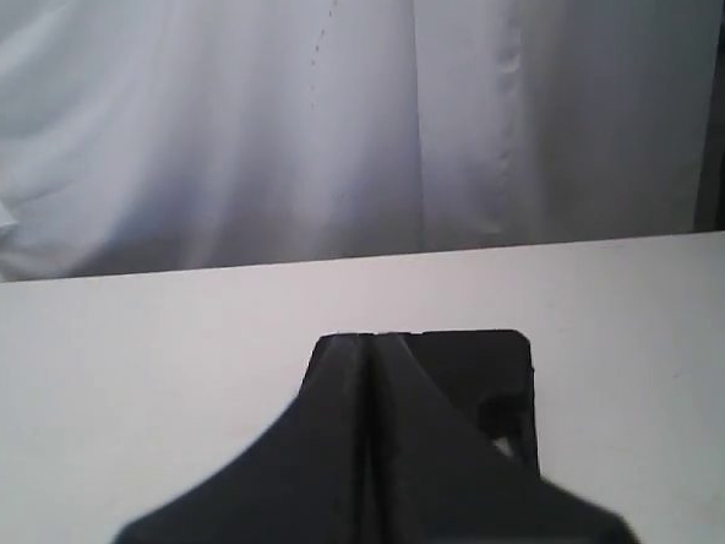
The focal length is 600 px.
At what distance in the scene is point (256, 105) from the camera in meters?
0.890

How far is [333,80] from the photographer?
0.845m

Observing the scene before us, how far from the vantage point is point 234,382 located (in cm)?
67.7

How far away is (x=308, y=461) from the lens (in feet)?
0.238

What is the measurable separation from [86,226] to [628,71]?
885mm

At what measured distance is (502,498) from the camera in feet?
0.207

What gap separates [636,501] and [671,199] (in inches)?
23.95

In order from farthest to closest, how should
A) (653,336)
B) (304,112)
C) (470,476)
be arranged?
(304,112), (653,336), (470,476)

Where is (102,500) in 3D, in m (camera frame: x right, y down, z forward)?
(-0.247, 0.216, 0.586)

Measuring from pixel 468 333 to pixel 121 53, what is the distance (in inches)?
24.95

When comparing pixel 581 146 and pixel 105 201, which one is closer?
pixel 581 146

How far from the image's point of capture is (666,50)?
2.671 feet

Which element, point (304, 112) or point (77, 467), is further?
point (304, 112)

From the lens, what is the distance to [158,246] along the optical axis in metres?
1.054

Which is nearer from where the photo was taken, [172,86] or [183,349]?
[183,349]

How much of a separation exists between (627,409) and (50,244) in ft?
3.136

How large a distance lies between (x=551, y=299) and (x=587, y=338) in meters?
0.069

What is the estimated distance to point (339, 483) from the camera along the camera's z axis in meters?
0.067

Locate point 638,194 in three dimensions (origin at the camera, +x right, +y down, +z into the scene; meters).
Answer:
(0.424, -0.120, 0.933)

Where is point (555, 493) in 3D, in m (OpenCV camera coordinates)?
(0.020, 0.023, 0.065)

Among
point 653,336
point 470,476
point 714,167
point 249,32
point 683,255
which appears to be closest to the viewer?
point 470,476

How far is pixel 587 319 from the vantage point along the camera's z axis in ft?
2.137

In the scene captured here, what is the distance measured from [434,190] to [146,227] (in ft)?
1.622
